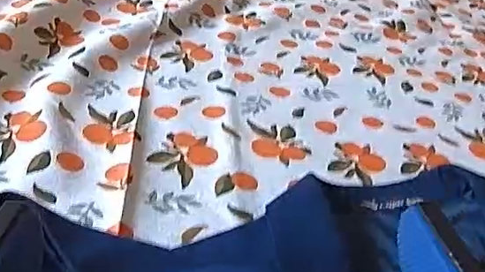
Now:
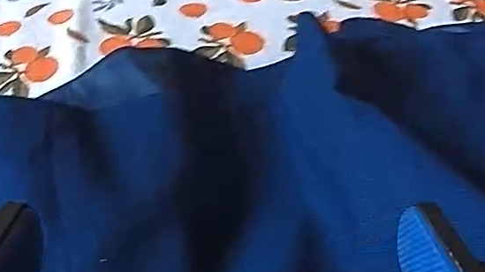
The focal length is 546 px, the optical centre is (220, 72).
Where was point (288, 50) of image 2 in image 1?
[405, 174]
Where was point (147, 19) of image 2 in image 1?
[289, 128]
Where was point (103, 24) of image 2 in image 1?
[252, 125]
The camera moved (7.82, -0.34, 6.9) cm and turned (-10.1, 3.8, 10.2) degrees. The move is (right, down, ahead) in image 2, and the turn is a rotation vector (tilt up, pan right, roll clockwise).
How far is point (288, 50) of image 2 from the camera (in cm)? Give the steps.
In image 1: (405, 174)
Lens distortion: too large to triangulate
Estimated depth ≈ 35.4 cm
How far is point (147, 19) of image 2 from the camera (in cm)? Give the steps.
In image 1: (289, 128)
Lens distortion: small
Corrected for the turn = (289, 128) rotated by (10.1, -3.8, -10.2) degrees = (253, 22)
Disparity in x = 253 - 147 = 106 px
Pixels from centre = 253 - 220 = 33 px
Depth = (focal length · move right - pixels from centre · move ahead) / disparity = (546 · 7.82 - 33 · 6.9) / 106 = (4269.72 - 227.7) / 106 = 4042.02 / 106 = 38.1 cm
